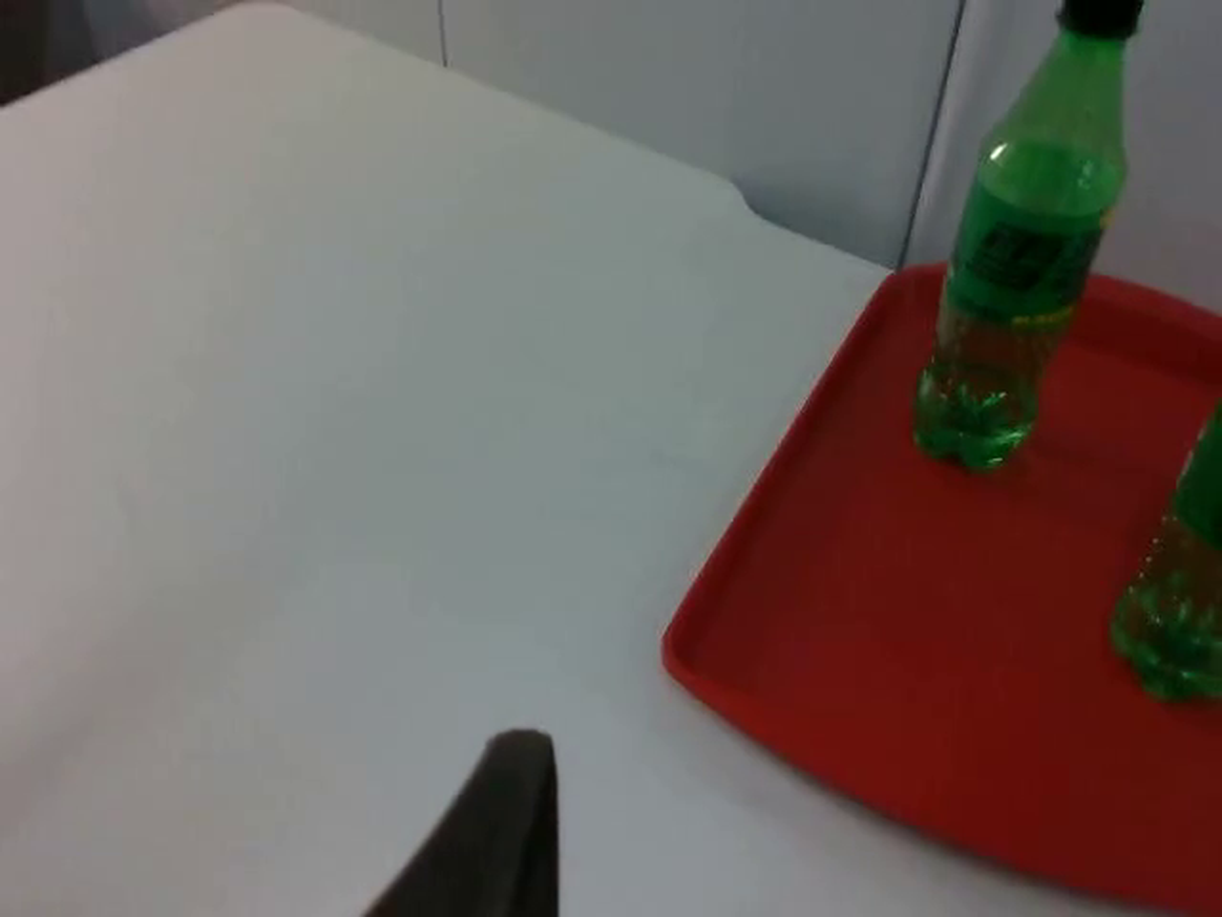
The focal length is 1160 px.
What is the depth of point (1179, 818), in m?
0.467
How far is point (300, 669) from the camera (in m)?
0.519
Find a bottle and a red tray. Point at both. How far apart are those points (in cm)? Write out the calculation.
Bottle: pixel (1051, 170), depth ≈ 48.4 cm
Red tray: pixel (892, 619), depth ≈ 53.6 cm
Gap in the image plane ≈ 19.8 cm
Depth gap = 53.6 − 48.4 = 5.2 cm
Total distance = √(gap in the image plane² + depth gap²) = √(19.8² + 5.2²) = 20.5 cm
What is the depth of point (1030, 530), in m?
0.576
